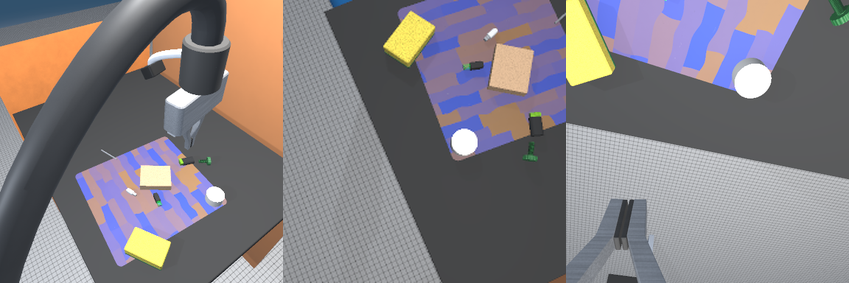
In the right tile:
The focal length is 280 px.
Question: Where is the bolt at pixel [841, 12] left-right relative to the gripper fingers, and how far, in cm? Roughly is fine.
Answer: From here, 23 cm to the right.

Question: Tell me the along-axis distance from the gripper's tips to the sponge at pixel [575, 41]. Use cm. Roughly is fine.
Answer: 28 cm ahead.

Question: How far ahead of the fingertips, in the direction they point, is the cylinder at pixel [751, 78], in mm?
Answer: It's 281 mm.

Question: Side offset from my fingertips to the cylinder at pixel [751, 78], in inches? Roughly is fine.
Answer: Looks like 5 in to the right.

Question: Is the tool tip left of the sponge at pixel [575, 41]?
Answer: No

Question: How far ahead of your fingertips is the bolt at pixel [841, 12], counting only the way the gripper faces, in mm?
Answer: I'd say 291 mm.

